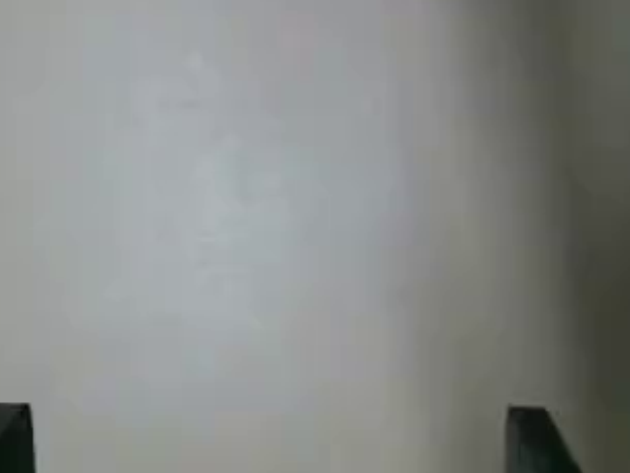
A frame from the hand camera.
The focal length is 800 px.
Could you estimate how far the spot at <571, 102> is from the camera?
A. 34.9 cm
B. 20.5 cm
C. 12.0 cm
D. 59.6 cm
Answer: D.
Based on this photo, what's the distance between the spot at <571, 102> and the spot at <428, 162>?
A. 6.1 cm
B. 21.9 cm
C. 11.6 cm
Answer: C.
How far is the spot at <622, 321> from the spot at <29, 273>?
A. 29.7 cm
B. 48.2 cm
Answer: B.
